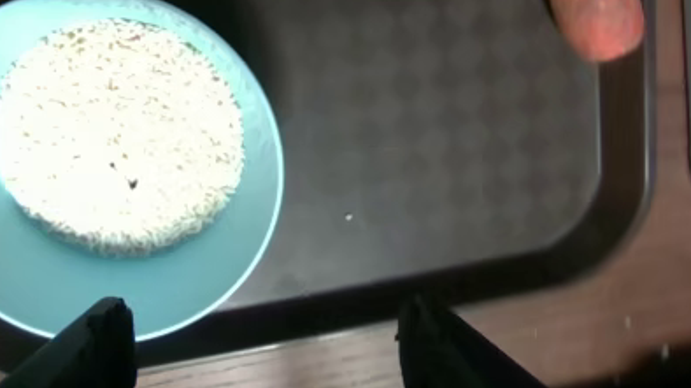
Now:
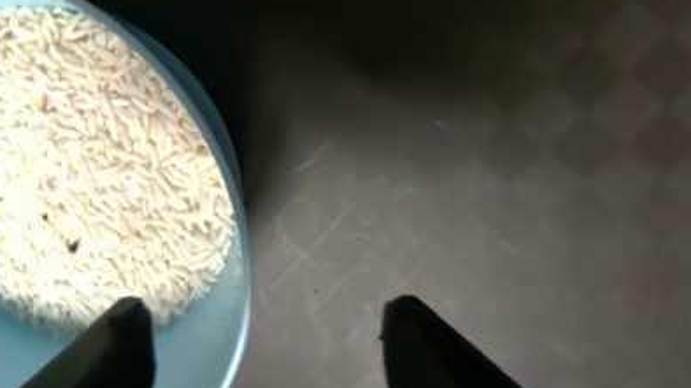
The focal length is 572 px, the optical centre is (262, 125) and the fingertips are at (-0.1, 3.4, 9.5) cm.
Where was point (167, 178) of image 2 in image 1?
[198, 125]
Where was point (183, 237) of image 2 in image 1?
[210, 165]
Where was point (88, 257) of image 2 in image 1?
[144, 190]
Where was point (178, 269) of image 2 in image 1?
[207, 189]
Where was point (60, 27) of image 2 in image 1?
[119, 31]
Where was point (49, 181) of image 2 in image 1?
[115, 138]
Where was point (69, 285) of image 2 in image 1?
[130, 214]
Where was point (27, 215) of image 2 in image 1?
[98, 165]
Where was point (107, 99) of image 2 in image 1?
[155, 76]
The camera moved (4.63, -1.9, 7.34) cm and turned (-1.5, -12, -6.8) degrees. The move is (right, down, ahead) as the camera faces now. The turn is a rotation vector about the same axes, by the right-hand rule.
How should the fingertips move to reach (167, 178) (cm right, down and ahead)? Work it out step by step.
Same point in image 1: (198, 125)
Lens distortion: small
Without the rotation = (198, 125) rotated by (1.5, 12, 6.8) degrees = (319, 110)
Shift in x = 319 − 167 = 152 px
Pixels from centre = 319 − 262 = 57 px
Depth = (focal length × move right − pixels from centre × move ahead) ÷ shift = (572 × 4.63 − 57 × 7.34) ÷ 152 = (2648.36 − 418.38) ÷ 152 = 2229.98 ÷ 152 = 14.7 cm
Right of the camera = (x − centre x) × depth ÷ focal length = (167 − 262) × 14.7 ÷ 572 = -2.4 cm
Down from the camera = (y − centre y) × depth ÷ focal length = (178 − 125) × 14.7 ÷ 572 = 1.4 cm
From the fingertips = (right, down, depth) − fingertips = (-2.4, 1.4, 14.7) − (-0.1, 3.4, 9.5) = (-2.3, -2.0, 5.2) cm
Would closing now pinch that exact spot? no
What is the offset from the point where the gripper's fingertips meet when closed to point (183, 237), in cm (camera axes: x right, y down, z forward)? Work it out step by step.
Same point in image 1: (210, 165)
Lens distortion: small
Without the rotation = (210, 165) rotated by (1.5, 12, 6.8) degrees = (326, 151)
Shift in x = 326 − 183 = 143 px
Pixels from centre = 326 − 262 = 64 px
Depth = (focal length × move right − pixels from centre × move ahead) ÷ shift = (572 × 4.63 − 64 × 7.34) ÷ 143 = (2648.36 − 469.76) ÷ 143 = 2178.6 ÷ 143 = 15.2 cm
Right of the camera = (x − centre x) × depth ÷ focal length = (183 − 262) × 15.2 ÷ 572 = -2.1 cm
Down from the camera = (y − centre y) × depth ÷ focal length = (237 − 125) × 15.2 ÷ 572 = 3.0 cm
From the fingertips = (right, down, depth) − fingertips = (-2.1, 3.0, 15.2) − (-0.1, 3.4, 9.5) = (-2.0, -0.4, 5.7) cm
Would closing now pinch that exact spot? no
